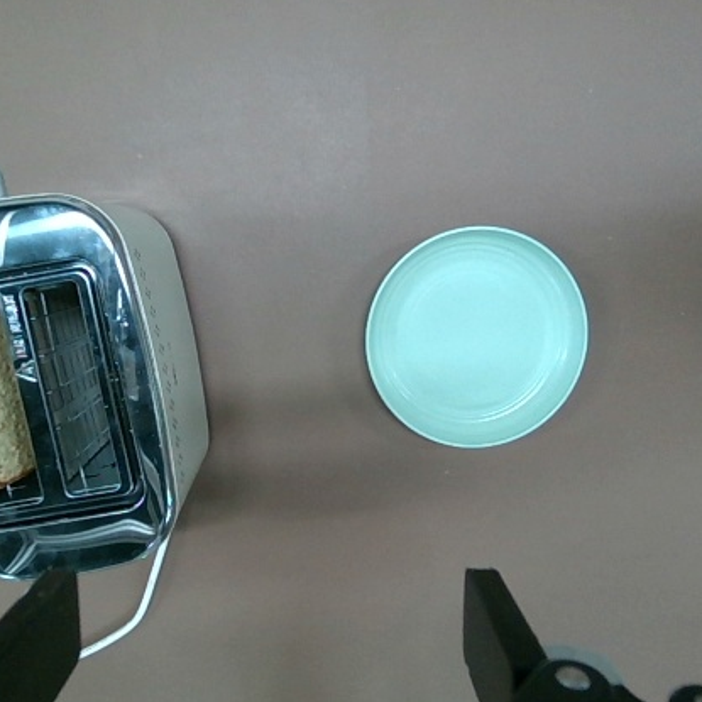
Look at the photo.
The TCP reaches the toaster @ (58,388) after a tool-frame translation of sixteen centimetres left, zero centimetres up and twenty-six centimetres forward.
